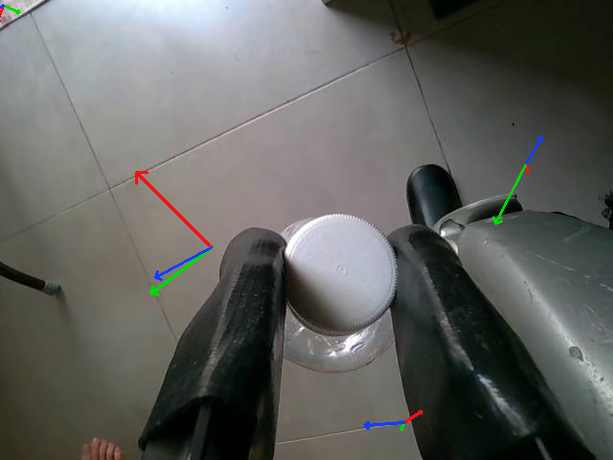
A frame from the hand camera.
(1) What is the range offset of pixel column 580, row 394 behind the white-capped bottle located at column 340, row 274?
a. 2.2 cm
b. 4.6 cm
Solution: a.
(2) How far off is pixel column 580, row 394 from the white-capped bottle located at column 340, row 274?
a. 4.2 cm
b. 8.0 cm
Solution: b.
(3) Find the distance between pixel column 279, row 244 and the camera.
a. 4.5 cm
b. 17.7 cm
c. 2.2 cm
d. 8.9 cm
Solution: d.
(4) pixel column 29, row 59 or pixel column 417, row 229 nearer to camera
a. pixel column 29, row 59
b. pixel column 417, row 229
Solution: b.
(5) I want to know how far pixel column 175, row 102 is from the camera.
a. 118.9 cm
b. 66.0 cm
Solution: b.
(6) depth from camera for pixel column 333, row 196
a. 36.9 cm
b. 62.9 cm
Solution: b.
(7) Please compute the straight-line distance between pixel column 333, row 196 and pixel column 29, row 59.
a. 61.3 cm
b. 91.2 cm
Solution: a.
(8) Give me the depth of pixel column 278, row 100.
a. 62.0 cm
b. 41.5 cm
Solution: a.
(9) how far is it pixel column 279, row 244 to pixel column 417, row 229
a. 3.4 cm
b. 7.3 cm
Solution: a.
